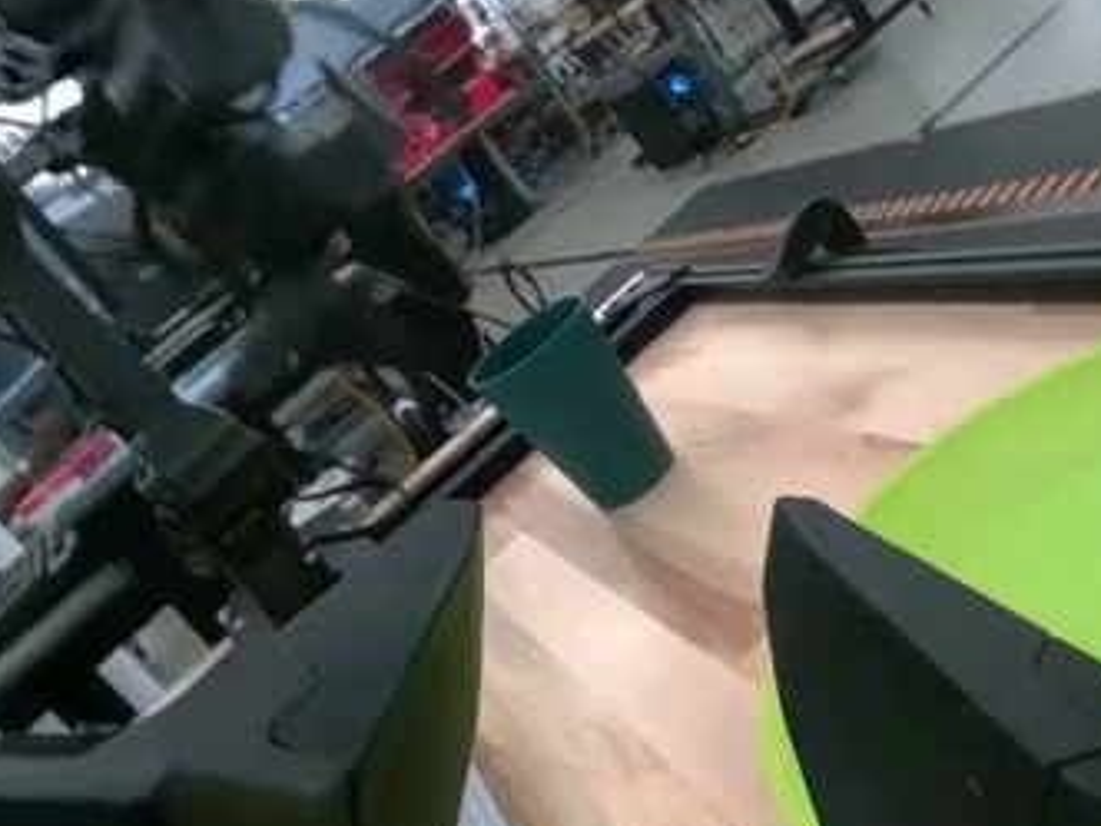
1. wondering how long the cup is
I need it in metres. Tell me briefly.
It comes to about 0.12m.
